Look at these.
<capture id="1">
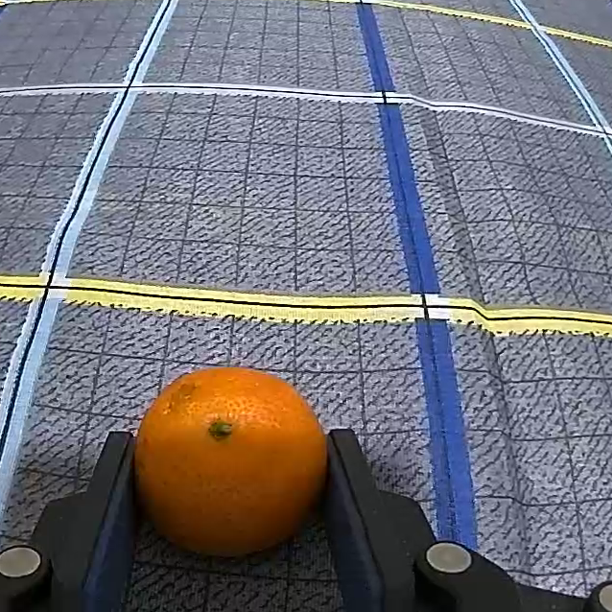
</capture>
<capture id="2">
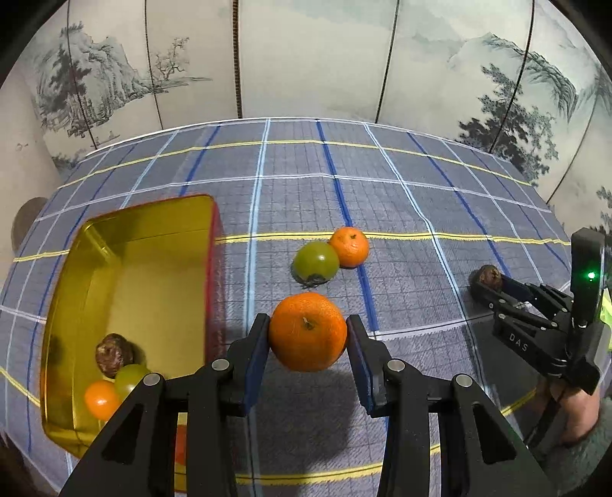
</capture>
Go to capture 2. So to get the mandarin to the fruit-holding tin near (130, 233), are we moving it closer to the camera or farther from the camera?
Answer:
farther
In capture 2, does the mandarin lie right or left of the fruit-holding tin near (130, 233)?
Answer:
right
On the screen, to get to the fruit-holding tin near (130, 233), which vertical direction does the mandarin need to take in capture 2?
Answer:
up
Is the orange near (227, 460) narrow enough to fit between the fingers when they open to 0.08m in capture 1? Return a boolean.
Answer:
true
